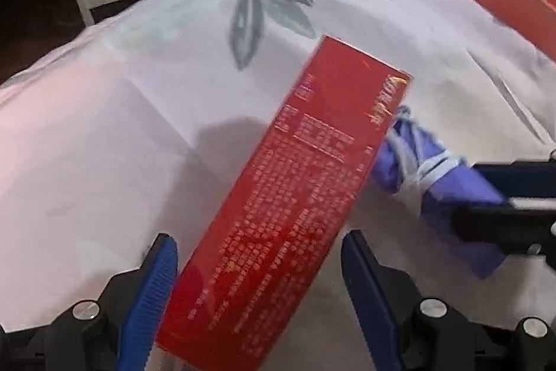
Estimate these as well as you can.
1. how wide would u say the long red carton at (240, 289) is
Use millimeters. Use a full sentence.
The long red carton at (240, 289) has a width of 39 mm.
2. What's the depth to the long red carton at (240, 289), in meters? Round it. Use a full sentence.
Seen from the camera, the long red carton at (240, 289) lies at a depth of 0.12 m.
